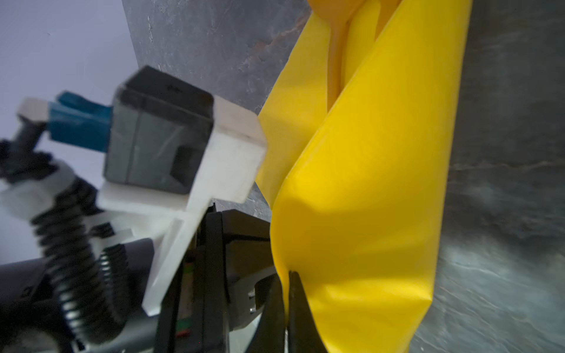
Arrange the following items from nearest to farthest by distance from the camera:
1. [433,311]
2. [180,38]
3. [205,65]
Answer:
[433,311], [205,65], [180,38]

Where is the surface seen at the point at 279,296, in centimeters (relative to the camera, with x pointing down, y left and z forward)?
(4.4, 0.2, 7.5)

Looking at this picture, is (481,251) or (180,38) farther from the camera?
(180,38)

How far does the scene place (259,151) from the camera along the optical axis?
0.070 meters

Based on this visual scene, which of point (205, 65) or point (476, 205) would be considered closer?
point (476, 205)

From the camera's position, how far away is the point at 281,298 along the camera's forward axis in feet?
0.242

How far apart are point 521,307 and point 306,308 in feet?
0.308

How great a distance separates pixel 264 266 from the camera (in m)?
0.112

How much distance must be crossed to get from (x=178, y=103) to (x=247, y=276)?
8.5cm

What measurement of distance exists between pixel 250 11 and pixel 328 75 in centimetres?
9.0

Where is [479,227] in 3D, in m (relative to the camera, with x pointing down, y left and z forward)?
(0.024, -0.085, 0.087)

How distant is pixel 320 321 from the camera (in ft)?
0.332

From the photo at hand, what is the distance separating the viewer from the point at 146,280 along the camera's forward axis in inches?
4.00

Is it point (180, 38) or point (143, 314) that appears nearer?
point (143, 314)

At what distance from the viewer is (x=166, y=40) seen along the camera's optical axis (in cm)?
28.6

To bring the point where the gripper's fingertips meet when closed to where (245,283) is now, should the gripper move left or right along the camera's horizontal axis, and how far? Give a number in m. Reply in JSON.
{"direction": "left", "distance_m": 0.020}

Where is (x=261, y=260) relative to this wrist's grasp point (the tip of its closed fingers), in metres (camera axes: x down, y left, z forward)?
(-0.002, 0.013, 0.019)

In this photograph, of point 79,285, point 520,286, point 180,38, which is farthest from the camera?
point 180,38

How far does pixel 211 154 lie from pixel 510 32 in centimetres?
10.7

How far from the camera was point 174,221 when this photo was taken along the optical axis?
0.079 metres

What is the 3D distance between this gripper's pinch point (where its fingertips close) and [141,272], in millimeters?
75

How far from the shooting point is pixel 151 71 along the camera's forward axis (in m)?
0.067

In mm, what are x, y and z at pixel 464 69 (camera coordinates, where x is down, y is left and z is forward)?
(-36, -69, 76)

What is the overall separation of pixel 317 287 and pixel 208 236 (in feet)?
0.213

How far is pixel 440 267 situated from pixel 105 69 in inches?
25.35

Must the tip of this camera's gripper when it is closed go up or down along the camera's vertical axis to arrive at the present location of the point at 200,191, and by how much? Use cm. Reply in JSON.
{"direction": "up", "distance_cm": 4.3}

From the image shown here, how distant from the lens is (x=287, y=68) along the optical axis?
5.41 inches
